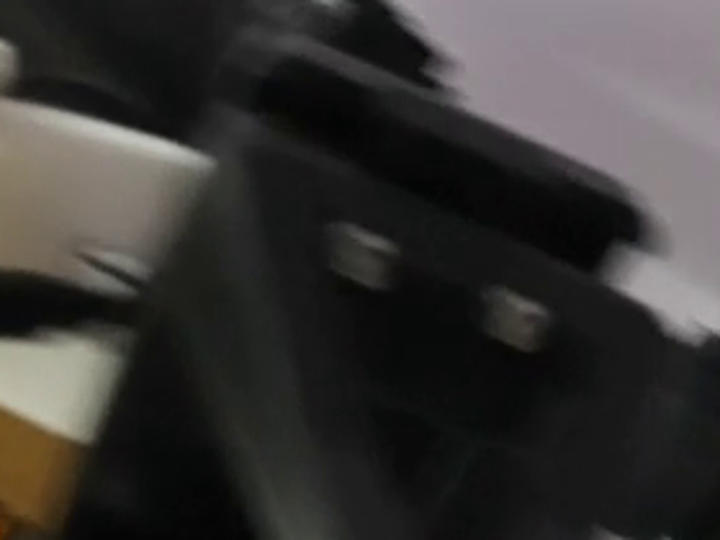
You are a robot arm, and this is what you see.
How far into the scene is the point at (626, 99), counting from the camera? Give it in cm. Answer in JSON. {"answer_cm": 69.5}
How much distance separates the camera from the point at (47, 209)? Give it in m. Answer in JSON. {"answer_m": 0.177}
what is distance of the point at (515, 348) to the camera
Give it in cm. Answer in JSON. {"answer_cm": 15.9}
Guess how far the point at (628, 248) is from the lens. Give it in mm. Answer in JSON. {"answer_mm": 182}
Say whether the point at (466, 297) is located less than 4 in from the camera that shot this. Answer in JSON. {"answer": false}
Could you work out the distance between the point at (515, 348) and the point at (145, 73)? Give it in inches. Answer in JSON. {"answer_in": 4.2}
